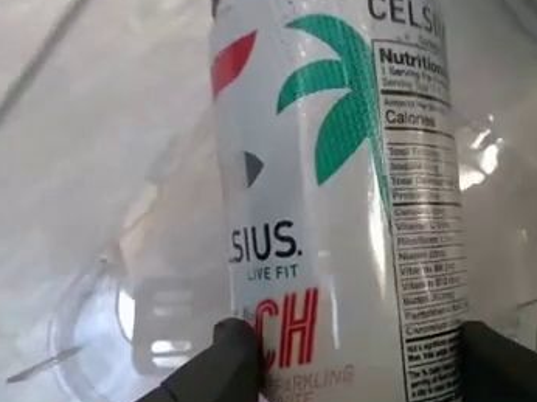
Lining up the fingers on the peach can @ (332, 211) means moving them 0.8 centimeters left and 3.1 centimeters up.
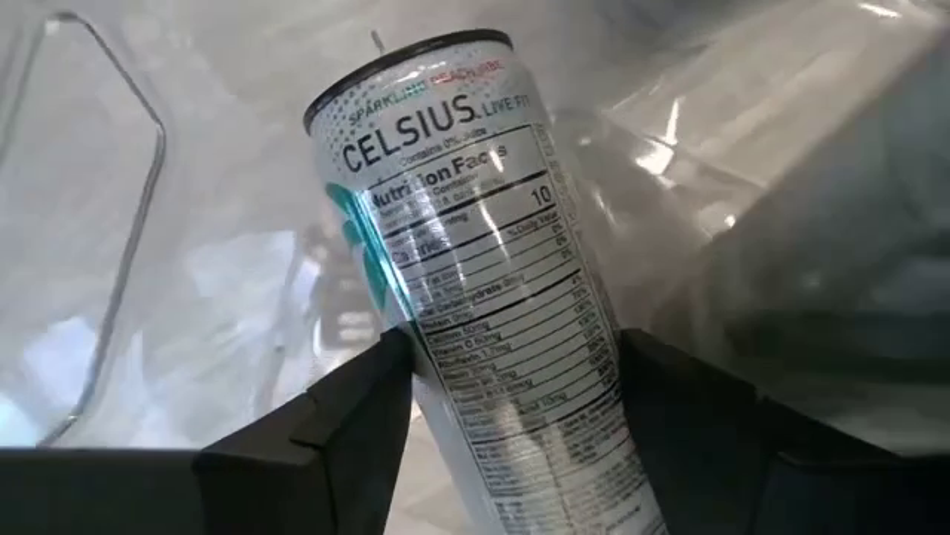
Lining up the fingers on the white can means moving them 1.1 centimeters left and 2.3 centimeters up.
